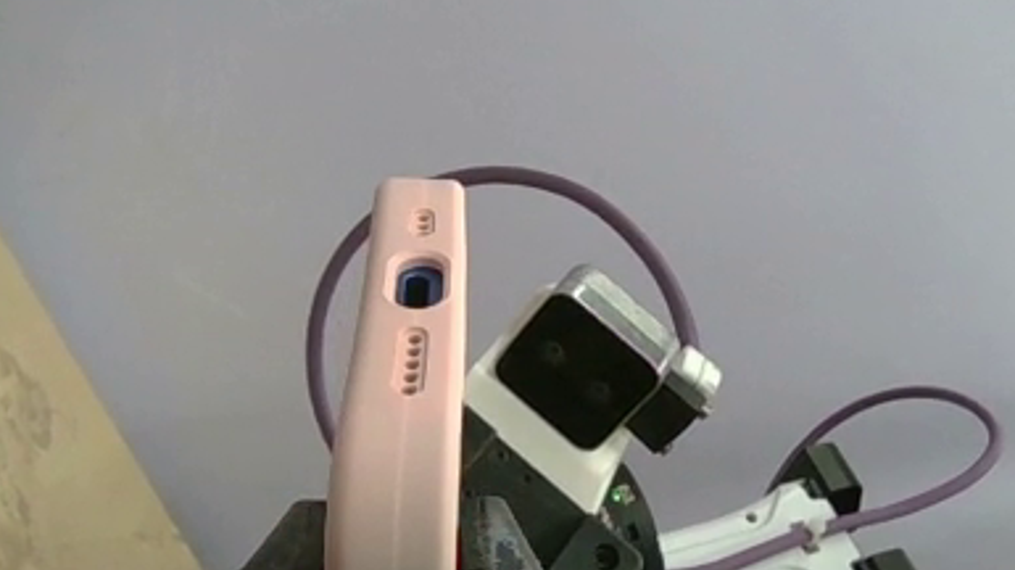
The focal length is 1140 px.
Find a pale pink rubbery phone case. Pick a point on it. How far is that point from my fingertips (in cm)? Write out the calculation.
Where the fingertips would meet: pixel (408, 520), depth ≈ 14.8 cm
Pale pink rubbery phone case: pixel (391, 486), depth ≈ 10.4 cm
Forward = object depth − fingertip depth = 10.4 − 14.8 = -4.4 cm
Right of the fingertips ≈ 0.1 cm
Down from the fingertips ≈ -1.0 cm
Total distance = √(forward² + right² + down²) = √((-4.4)² + 0.1² + (-1.0)²) = 4.5 cm
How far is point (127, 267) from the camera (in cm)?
81.1
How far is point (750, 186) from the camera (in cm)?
79.3
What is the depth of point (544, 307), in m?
0.334
